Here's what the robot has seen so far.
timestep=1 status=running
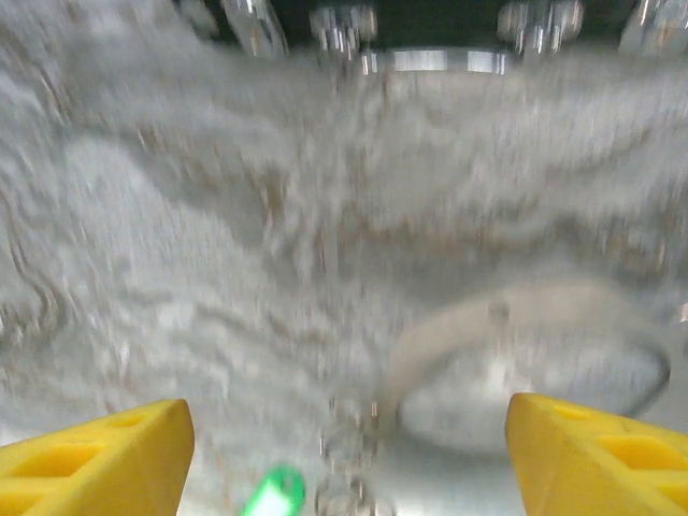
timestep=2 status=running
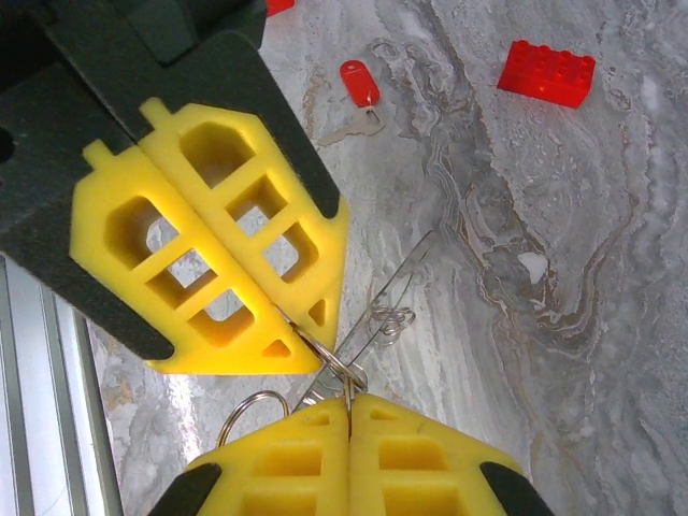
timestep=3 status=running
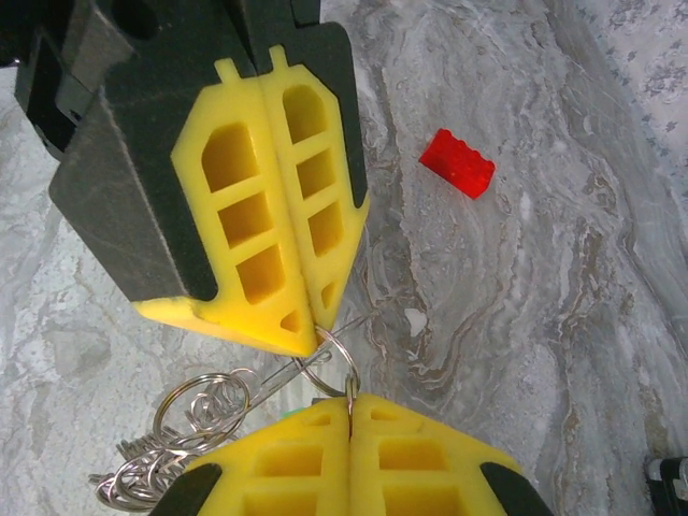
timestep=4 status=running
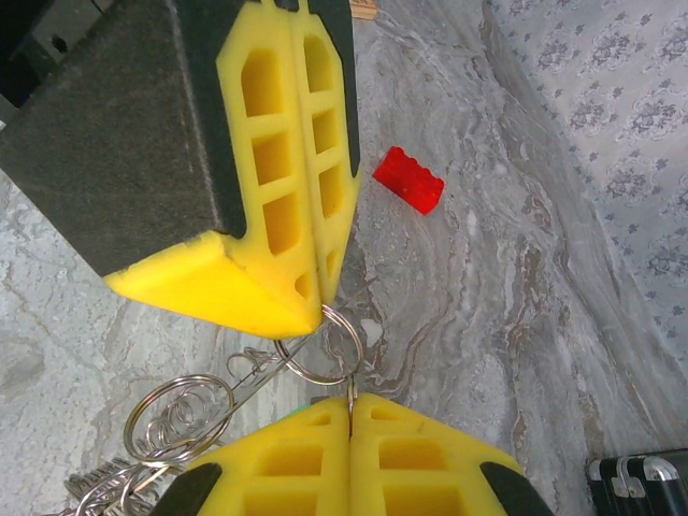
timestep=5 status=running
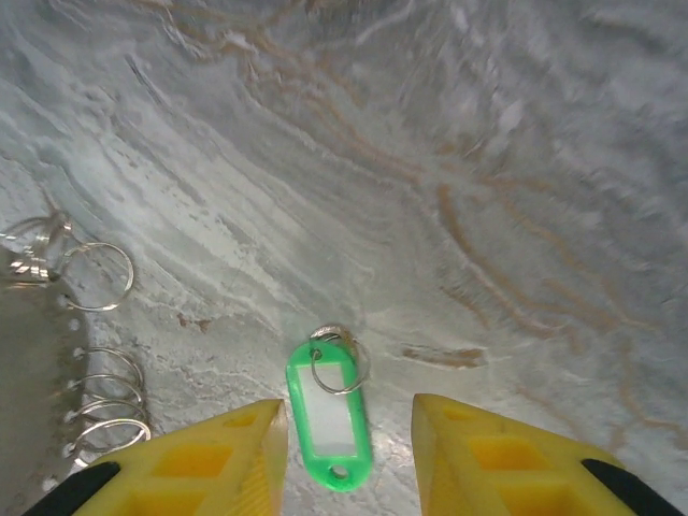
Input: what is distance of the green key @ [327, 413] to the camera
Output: Around 12.9 cm.
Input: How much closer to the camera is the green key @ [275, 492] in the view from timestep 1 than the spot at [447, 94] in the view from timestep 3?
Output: 22.9 cm.
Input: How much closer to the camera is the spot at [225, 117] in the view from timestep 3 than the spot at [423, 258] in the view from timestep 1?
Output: 14.2 cm.
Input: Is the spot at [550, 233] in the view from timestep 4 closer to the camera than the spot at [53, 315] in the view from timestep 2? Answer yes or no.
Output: No.
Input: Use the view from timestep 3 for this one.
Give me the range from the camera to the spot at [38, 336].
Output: Around 23.1 cm.
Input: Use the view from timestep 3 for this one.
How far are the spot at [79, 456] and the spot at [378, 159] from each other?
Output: Around 29.2 cm.
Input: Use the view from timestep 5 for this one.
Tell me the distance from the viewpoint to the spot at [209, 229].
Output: Around 13.5 cm.
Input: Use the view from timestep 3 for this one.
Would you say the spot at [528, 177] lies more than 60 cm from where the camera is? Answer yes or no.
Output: No.
